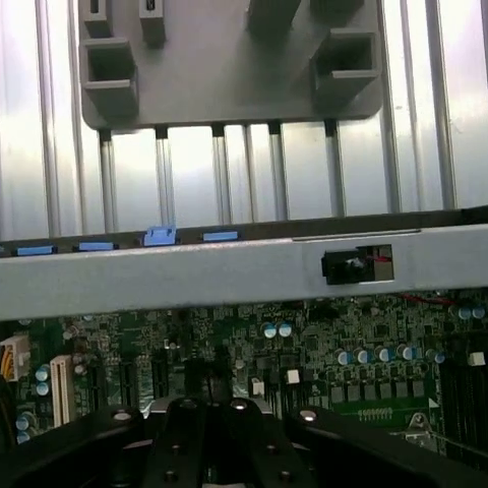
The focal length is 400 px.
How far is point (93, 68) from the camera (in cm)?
24.7
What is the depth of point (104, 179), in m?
0.278
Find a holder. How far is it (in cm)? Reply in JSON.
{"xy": [230, 62], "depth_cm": 27.8}
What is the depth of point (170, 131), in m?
0.280
